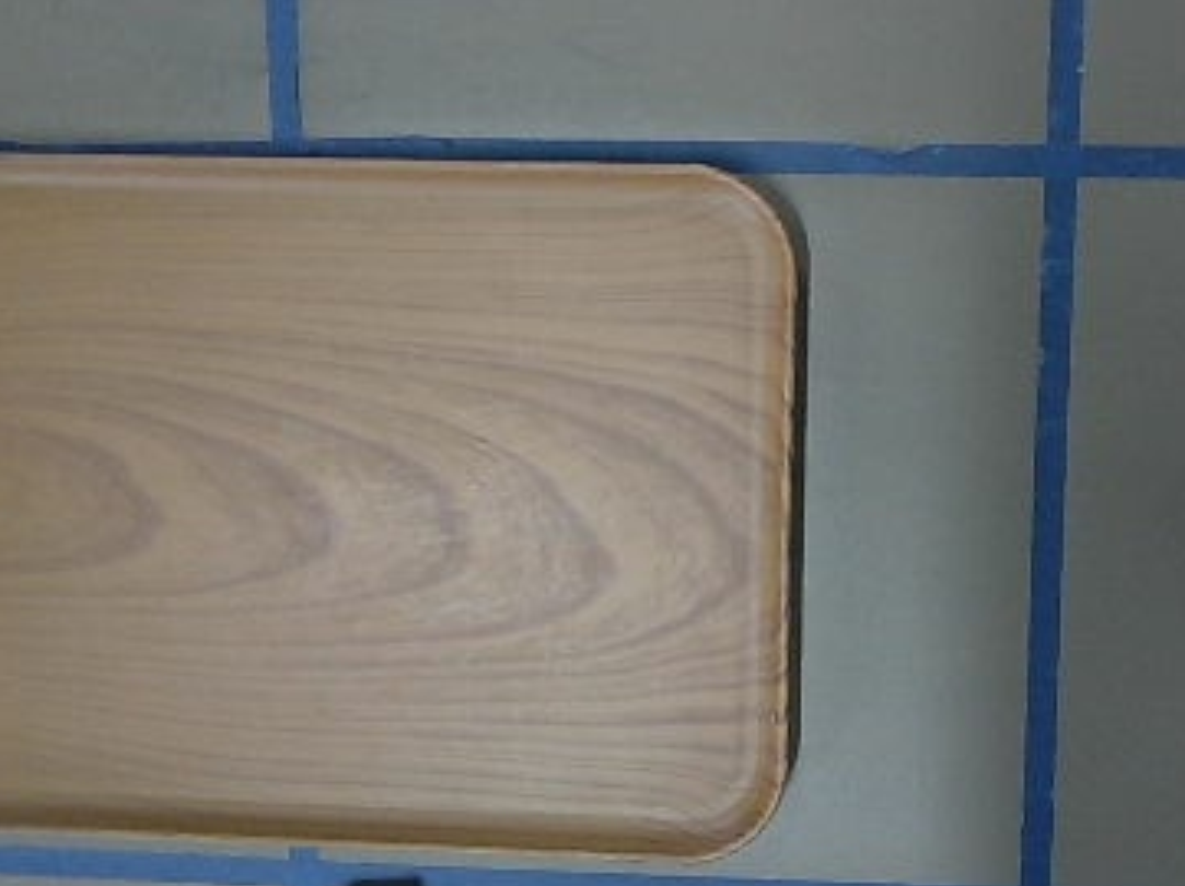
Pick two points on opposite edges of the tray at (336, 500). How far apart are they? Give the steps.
Actual size ≈ 22.5 cm
Opposite edges: (303, 837), (318, 162)
Size in pixels = sqrt((318 - 303)^2 + (837 - 162)^2) = 675 px
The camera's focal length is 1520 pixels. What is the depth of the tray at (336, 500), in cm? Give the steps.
Distance = focal length * actual size / size in pixels = 1520 * 22.5 / 675 = 50.7 cm
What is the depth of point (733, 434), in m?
0.484
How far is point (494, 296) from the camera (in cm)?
48.5
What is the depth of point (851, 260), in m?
0.477
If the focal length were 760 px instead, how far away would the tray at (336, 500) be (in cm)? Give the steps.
Distance = focal length * actual size / size in pixels = 760 * 22.5 / 675 = 25.3 cm
